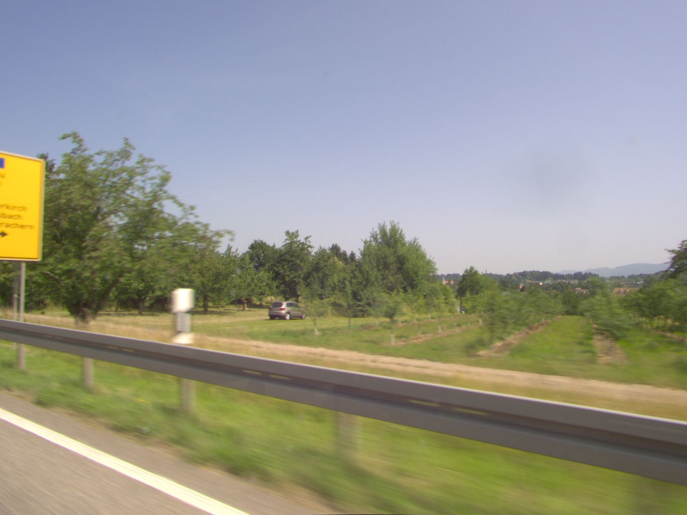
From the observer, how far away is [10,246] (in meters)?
11.2

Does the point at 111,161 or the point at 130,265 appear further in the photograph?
the point at 111,161

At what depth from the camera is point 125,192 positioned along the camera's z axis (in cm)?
1464

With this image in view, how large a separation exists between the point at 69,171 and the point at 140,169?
2.32 metres

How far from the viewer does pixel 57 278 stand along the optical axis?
14.4m

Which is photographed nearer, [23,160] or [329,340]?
[23,160]

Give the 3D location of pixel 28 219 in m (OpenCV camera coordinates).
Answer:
(-8.26, -0.94, 11.50)

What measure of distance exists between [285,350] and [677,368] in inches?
596

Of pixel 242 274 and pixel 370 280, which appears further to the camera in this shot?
pixel 242 274

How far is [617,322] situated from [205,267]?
30.9 m

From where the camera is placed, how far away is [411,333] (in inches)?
1096

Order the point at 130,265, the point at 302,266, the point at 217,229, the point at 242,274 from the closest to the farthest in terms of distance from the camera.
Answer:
the point at 130,265
the point at 217,229
the point at 242,274
the point at 302,266

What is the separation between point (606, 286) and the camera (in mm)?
16632

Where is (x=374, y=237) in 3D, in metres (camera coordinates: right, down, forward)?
(4.62, -2.83, 61.37)

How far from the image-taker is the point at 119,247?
1325 cm

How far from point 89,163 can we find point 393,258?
44.1 m

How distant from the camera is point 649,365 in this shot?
1650 centimetres

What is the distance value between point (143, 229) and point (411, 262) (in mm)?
43695

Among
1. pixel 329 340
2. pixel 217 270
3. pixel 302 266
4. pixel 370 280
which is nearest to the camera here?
pixel 329 340

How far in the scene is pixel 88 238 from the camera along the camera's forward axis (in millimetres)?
15204

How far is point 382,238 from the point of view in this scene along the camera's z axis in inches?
2286

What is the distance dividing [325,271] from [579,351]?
36632mm

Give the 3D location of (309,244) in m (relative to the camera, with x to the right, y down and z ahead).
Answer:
(-4.32, -1.57, 55.07)
